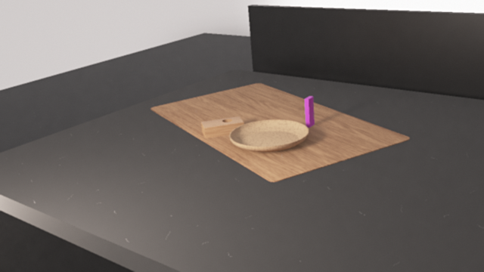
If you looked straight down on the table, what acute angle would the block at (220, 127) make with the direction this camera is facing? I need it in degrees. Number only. 79
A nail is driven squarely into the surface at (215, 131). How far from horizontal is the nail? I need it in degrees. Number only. 1
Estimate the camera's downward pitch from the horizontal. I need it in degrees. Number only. 20
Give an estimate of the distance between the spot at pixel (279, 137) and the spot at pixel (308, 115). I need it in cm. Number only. 8.1
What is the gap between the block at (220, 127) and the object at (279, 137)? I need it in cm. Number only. 0.6
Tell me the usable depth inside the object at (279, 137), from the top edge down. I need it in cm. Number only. 1.7
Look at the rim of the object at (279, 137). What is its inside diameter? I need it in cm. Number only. 14.6
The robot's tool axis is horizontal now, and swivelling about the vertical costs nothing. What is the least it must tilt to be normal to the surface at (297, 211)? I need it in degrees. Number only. 90
